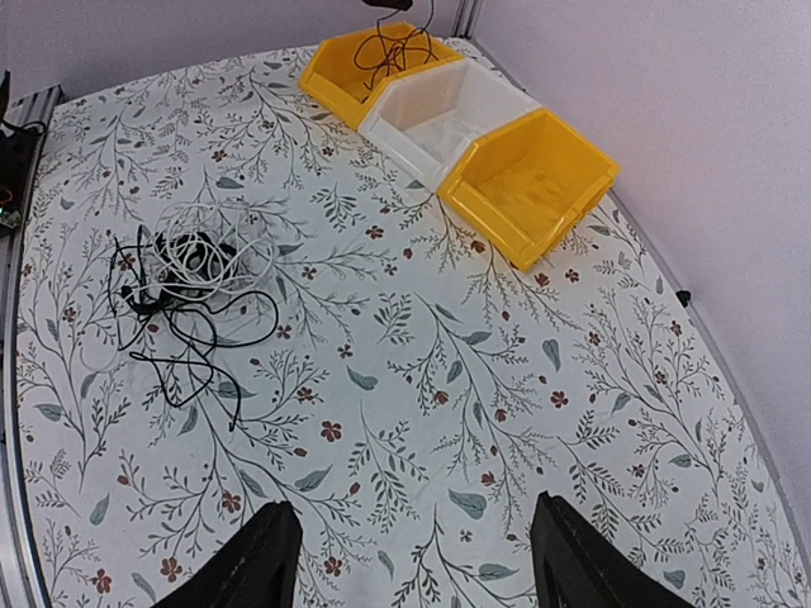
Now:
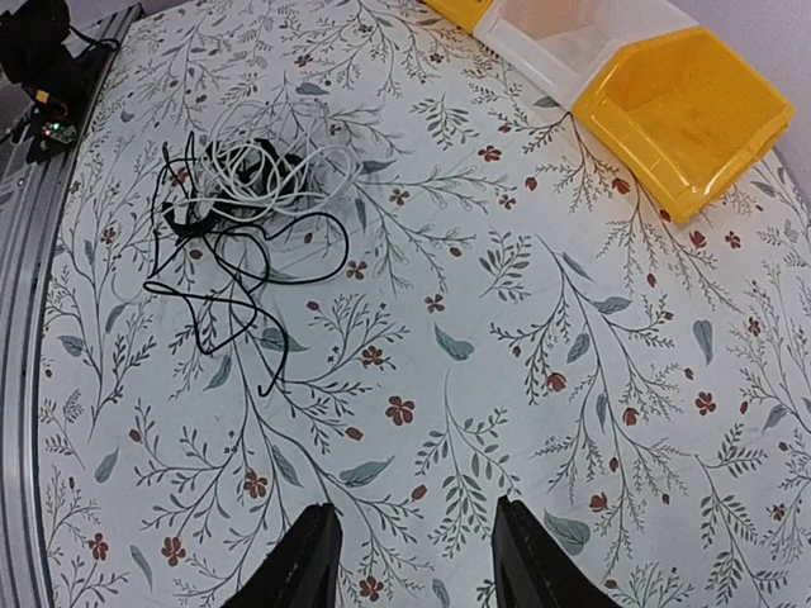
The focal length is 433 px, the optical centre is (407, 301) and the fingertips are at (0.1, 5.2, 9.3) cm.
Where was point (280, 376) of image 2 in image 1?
[238, 417]
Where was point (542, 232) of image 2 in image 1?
[419, 290]
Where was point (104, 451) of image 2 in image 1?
[96, 498]
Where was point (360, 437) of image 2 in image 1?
[305, 454]
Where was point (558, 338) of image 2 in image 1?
[438, 366]
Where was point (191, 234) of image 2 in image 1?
[147, 312]
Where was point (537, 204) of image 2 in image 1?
[414, 269]
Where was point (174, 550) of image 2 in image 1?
[171, 568]
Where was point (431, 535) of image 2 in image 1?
[369, 518]
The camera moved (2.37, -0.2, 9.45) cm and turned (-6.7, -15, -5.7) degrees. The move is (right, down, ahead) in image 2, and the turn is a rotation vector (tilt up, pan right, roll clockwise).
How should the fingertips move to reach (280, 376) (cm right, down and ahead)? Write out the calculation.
In image 1: (238, 417)
Lens distortion: too large to triangulate
Depth by eye ≈ 24.9 cm
Right of the camera ≈ -7.6 cm
Down from the camera ≈ 4.5 cm
From the fingertips = (right, down, depth) - fingertips = (-7.6, 4.5, 24.9) - (0.1, 5.2, 9.3) = (-7.7, -0.7, 15.6) cm
Between the fingers? no
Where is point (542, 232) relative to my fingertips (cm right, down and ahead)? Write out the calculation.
In image 1: (419, 290)
Lens distortion: too large to triangulate
Depth by eye ≈ 28.2 cm
Right of the camera ≈ 9.2 cm
Down from the camera ≈ -4.7 cm
From the fingertips = (right, down, depth) - fingertips = (9.2, -4.7, 28.2) - (0.1, 5.2, 9.3) = (9.1, -9.9, 18.9) cm
Between the fingers? no
